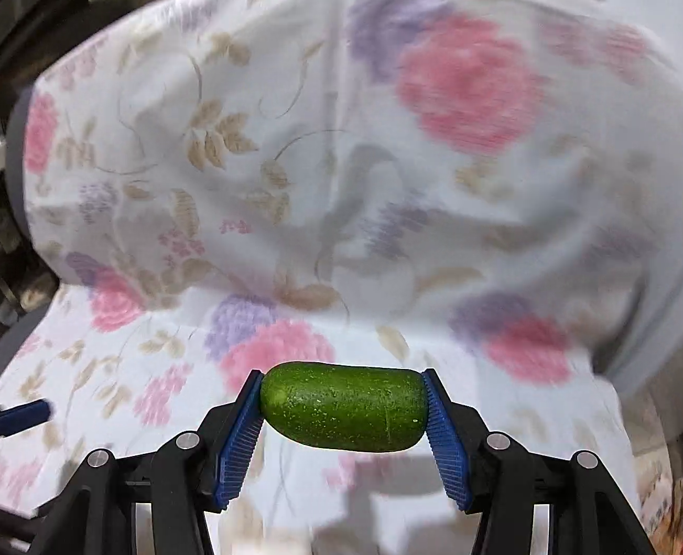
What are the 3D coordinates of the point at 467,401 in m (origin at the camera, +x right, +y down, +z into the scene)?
(0.109, 0.105, 0.248)

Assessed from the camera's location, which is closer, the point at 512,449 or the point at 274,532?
the point at 512,449

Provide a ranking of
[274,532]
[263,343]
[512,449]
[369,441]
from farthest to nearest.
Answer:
1. [263,343]
2. [274,532]
3. [369,441]
4. [512,449]

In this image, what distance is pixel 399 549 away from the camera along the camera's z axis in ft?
0.510

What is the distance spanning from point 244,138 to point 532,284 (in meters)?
0.270

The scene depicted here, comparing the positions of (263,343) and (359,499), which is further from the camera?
(263,343)

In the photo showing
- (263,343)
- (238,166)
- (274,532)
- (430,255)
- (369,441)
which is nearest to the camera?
(369,441)

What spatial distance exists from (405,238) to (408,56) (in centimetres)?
14.5

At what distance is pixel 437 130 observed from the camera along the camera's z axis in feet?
0.686

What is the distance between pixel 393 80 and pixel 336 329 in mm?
230

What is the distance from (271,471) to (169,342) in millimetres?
186

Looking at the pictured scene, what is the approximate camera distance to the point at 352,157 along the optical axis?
0.752 feet

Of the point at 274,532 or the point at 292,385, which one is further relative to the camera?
the point at 274,532

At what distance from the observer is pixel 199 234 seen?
0.282 metres

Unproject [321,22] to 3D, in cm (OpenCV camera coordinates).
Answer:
(-1.5, -19.0, 18.5)

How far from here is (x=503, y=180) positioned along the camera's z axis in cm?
21.2

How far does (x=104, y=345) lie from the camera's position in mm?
306

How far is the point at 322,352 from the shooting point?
295 millimetres

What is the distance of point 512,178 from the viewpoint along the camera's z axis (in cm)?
21.0

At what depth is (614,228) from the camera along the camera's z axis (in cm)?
19.5

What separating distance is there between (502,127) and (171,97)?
26.1 centimetres

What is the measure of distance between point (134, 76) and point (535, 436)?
46.7cm

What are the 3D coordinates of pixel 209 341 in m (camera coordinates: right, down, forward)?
(-0.137, 0.065, 0.310)
